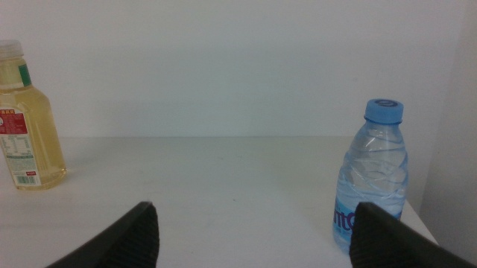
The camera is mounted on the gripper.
To grab the juice bottle at (27,127), do I steer left or right?
Left, no doubt.
How far ahead of the fingertips, along the approach axis, is the juice bottle at (27,127)?
I'd say 12.8 inches.
